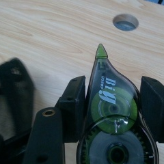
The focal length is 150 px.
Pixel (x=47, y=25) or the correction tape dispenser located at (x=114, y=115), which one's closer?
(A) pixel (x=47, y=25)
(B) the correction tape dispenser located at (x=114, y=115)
(B)
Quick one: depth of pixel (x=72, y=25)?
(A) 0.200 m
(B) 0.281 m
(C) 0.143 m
(B)
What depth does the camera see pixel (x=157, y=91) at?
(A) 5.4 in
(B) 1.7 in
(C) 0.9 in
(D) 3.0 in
(D)
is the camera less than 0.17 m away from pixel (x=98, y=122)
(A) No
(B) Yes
(B)
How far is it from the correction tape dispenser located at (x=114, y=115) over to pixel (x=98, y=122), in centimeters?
0.9 cm
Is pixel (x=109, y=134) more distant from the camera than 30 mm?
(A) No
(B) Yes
(B)
